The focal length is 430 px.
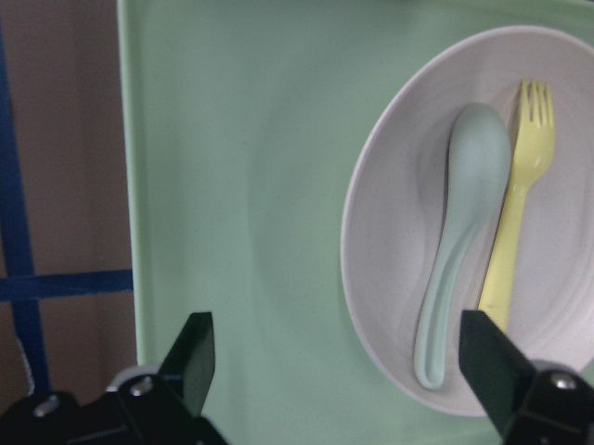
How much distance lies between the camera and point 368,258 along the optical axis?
205mm

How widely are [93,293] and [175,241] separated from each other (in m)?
0.046

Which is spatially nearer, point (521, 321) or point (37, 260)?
point (37, 260)

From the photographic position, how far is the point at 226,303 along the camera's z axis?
0.199 meters

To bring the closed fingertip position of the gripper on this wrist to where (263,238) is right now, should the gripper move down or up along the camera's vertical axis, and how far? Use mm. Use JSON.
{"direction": "up", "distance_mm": 30}

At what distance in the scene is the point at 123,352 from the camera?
0.671 feet

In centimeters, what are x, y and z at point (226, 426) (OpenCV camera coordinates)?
(-3.7, 9.9, 20.7)

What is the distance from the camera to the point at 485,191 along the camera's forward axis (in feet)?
0.692

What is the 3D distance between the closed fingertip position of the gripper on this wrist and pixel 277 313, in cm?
5.4

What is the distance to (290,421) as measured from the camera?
21.7cm

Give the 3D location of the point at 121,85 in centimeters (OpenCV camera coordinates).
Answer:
(-7.8, -5.7, 18.3)

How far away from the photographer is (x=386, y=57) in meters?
0.204

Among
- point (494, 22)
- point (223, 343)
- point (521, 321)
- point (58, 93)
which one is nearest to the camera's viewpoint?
point (58, 93)

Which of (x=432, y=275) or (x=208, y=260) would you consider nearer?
(x=208, y=260)

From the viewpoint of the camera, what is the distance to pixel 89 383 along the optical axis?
20.1 centimetres

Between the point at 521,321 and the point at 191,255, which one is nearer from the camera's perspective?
the point at 191,255

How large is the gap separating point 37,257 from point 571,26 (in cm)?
29.3

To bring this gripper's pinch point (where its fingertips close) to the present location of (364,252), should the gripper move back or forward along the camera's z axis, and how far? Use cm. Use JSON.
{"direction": "forward", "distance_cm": 4.3}

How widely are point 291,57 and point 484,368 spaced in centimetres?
14.2

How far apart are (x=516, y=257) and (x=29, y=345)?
0.821 feet

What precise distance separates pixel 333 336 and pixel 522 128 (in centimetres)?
14.2

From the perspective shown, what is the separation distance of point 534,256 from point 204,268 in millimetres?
186

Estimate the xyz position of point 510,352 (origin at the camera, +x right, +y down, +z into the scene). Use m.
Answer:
(0.055, 0.035, 0.115)

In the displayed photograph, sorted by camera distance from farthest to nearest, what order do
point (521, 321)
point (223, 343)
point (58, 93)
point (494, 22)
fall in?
point (521, 321) > point (494, 22) > point (223, 343) > point (58, 93)

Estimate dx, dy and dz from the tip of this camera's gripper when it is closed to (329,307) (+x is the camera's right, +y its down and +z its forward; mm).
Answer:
(1, 5, 57)

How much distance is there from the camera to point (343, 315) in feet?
0.721

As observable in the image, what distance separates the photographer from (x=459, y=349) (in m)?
0.149
